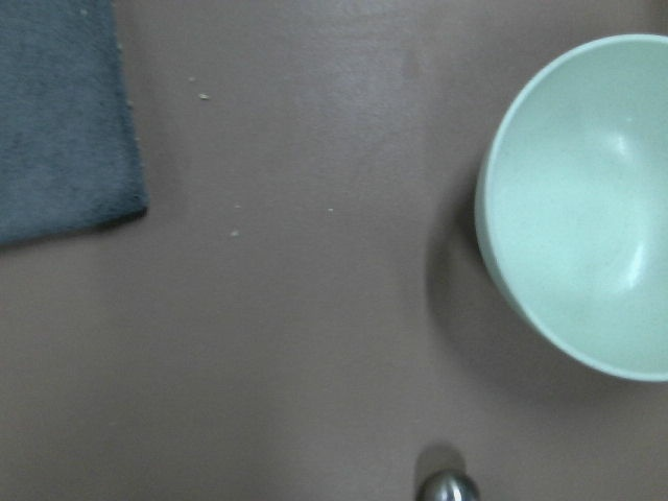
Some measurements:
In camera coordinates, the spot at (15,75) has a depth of 8.5 inches.
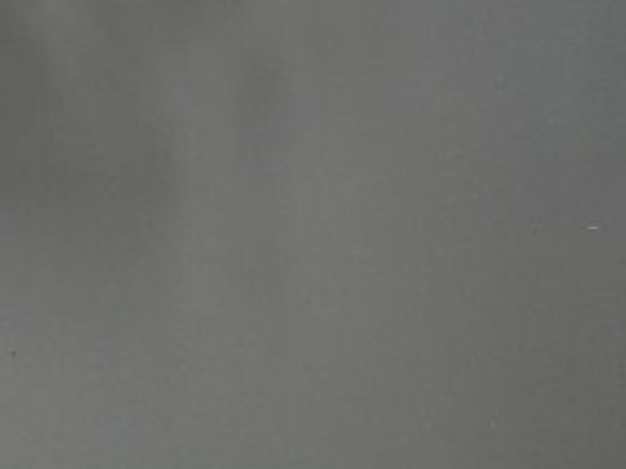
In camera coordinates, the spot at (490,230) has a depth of 14.8 inches.
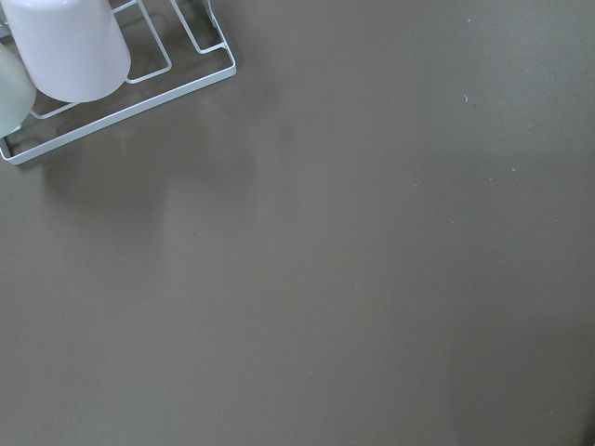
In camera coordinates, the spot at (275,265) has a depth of 15.6 inches.
